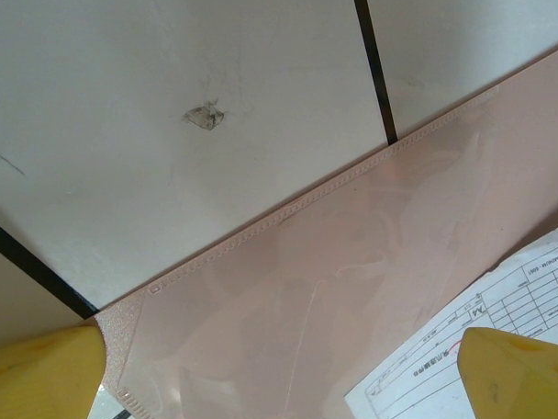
Need depth of the point at (7, 361) from the camera. No need to be exact. Don't use digits.
=> Seventy millimetres
Check: the tabletop at (166, 109) nearer than 100 millimetres to camera?
=> Yes
Depth comparison between the printed sheet at (441, 367) and the folder at (350, 266): which is farther?
=> The printed sheet
Give me the range from the camera to the point at (17, 257). No need to be exact. Don't use digits.
=> Seventy-seven millimetres
Where along the depth axis is the point at (537, 277), counting from the camera? No need to be exact. Don't use digits.
=> One hundred ninety-three millimetres
